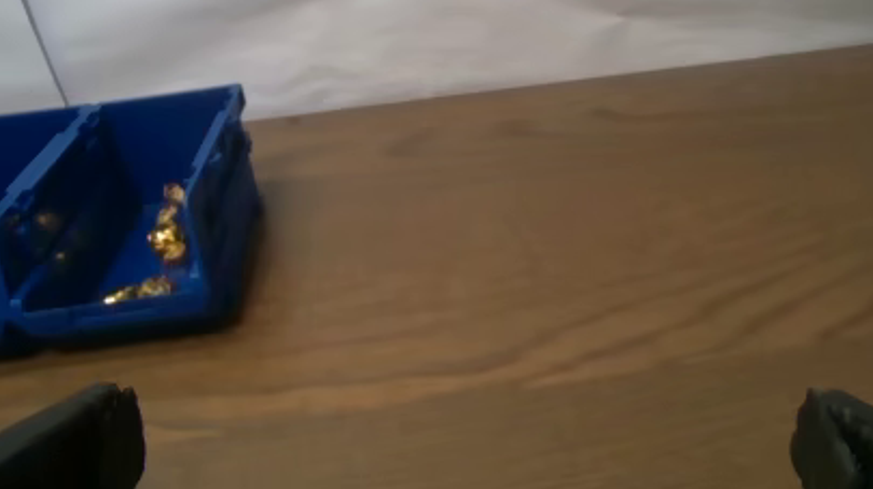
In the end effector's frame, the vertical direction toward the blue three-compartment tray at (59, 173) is down.
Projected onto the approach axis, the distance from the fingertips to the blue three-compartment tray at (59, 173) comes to 273mm.
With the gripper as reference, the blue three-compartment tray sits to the left.
